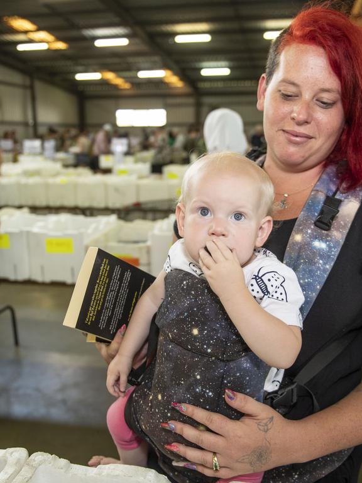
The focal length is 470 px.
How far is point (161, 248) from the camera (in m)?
2.736
